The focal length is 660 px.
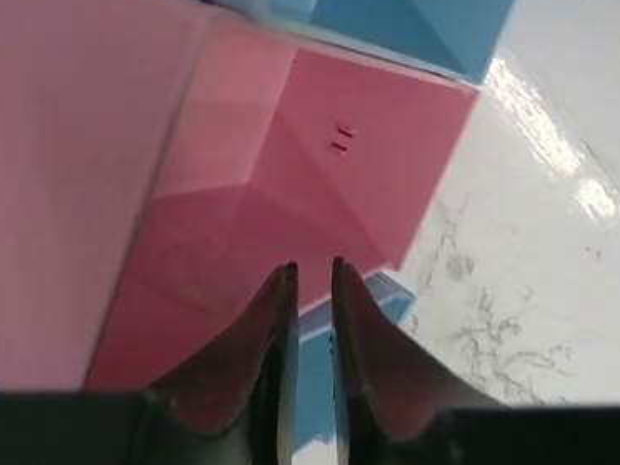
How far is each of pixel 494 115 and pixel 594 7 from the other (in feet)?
0.203

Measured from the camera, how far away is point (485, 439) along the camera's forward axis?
0.110 feet

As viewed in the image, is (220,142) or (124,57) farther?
(220,142)

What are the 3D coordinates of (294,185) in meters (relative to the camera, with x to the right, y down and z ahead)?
(-0.006, -0.019, 0.261)

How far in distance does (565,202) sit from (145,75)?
0.248 metres

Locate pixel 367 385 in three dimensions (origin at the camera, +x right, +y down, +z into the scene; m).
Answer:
(0.007, 0.019, 0.082)

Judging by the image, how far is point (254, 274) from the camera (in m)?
0.216

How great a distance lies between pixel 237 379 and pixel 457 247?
229 millimetres

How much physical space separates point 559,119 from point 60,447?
0.938 ft

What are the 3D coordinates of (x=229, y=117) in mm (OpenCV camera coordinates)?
(-30, -44, 246)

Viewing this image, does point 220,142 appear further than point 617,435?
Yes

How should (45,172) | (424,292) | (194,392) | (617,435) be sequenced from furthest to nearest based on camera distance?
1. (424,292)
2. (45,172)
3. (194,392)
4. (617,435)

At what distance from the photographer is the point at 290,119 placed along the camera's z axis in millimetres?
257

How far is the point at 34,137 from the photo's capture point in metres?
0.105

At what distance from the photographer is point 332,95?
0.246 m

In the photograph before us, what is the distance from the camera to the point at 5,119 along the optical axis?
0.350 feet

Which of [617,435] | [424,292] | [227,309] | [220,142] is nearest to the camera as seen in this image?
[617,435]

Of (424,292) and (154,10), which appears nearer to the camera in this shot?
(154,10)

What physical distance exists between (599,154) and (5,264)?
25.6 cm

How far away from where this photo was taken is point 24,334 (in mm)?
121

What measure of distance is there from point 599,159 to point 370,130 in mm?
120

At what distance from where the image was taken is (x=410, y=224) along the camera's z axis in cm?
24.5

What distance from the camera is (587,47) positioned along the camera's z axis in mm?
275
